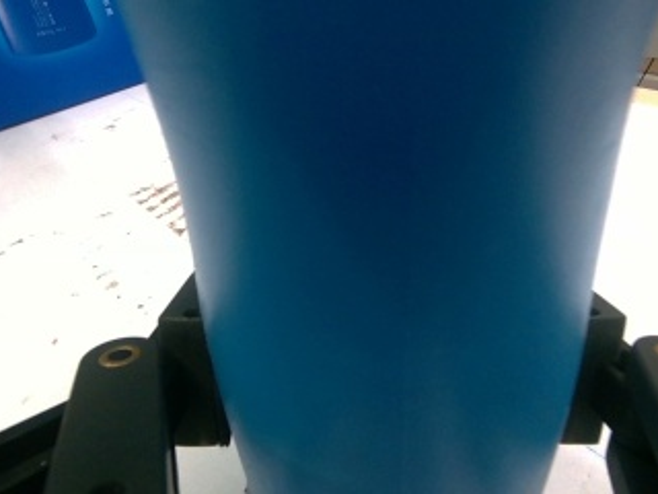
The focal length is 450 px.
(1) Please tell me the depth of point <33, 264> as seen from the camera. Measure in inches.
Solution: 8.6
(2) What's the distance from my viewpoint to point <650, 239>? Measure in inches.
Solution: 8.0
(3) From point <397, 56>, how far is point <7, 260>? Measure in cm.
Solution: 25.0
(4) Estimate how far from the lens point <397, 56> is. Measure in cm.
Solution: 3.9
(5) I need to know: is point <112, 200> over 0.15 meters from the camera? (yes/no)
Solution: Yes.
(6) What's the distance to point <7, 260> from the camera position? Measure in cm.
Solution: 22.3
